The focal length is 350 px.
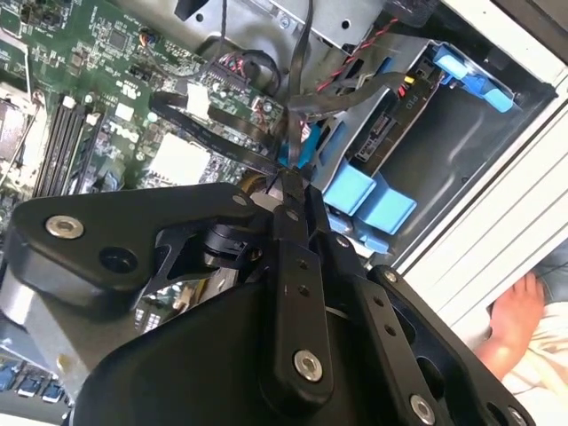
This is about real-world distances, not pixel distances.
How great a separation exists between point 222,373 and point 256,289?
0.026 metres

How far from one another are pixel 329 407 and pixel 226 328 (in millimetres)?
25

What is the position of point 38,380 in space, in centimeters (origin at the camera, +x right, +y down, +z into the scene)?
(-22.1, 15.1, 31.3)

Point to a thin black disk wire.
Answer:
(297, 98)

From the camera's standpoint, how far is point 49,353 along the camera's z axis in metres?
0.064

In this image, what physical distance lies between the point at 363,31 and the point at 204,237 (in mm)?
177

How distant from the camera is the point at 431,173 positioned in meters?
0.237

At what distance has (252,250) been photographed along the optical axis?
11.1 centimetres

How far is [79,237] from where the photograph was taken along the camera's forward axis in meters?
0.069

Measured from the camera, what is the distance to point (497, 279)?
1.503 feet

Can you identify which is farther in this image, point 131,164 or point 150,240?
point 131,164

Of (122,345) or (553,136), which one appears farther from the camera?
(553,136)

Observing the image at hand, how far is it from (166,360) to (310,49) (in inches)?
11.62

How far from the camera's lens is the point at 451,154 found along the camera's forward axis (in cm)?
22.9

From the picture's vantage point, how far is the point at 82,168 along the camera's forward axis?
1.056 feet

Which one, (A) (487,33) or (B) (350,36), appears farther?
(B) (350,36)

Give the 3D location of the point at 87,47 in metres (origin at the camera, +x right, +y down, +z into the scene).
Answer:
(-0.158, -0.133, 0.280)

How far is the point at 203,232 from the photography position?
10.3 centimetres
